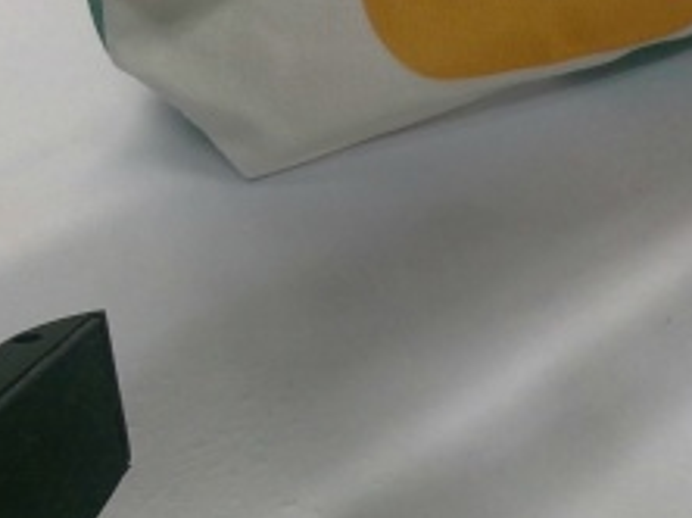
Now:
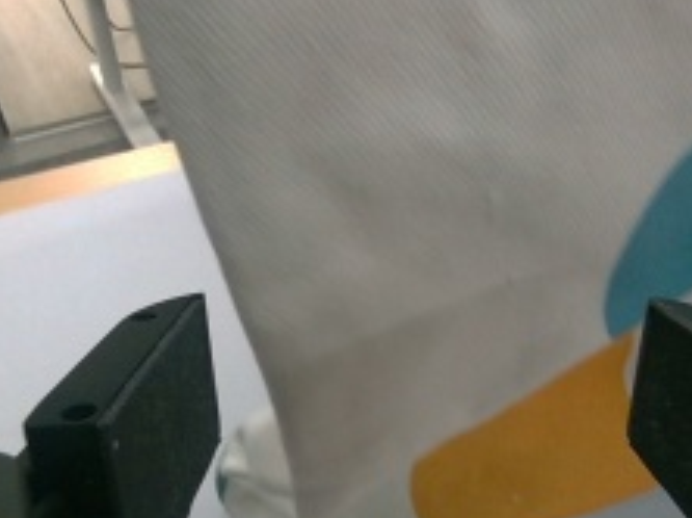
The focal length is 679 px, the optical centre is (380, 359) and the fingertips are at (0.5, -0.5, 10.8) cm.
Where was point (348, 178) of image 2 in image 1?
out of view
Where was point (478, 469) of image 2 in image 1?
out of view
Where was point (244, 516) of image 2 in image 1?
[139, 55]
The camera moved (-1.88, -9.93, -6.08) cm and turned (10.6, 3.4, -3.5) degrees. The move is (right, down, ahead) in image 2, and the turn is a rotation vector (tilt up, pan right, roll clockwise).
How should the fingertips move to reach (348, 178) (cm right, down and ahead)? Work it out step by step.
Match in image 1: out of view, so can't triangulate
Estimated depth ≈ 12.3 cm
Right of the camera = (x - centre x) * depth / focal length = (348 - 380) * 12.3 / 679 = -0.6 cm
Down from the camera = (y - centre y) * depth / focal length = (178 - 359) * 12.3 / 679 = -3.3 cm
From the fingertips = (right, down, depth) - fingertips = (-0.6, -3.3, 12.3) - (0.5, -0.5, 10.8) = (-1.1, -2.8, 1.5) cm
Is that point where the fingertips would close? no
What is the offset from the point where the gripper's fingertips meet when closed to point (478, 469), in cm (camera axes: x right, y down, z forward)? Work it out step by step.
Match in image 1: out of view, so can't triangulate
Estimated depth ≈ 21.9 cm
Right of the camera = (x - centre x) * depth / focal length = (478 - 380) * 21.9 / 679 = 3.2 cm
Down from the camera = (y - centre y) * depth / focal length = (469 - 359) * 21.9 / 679 = 3.5 cm
From the fingertips = (right, down, depth) - fingertips = (3.2, 3.5, 21.9) - (0.5, -0.5, 10.8) = (2.7, 4.0, 11.1) cm
Is that point where the fingertips would close? no
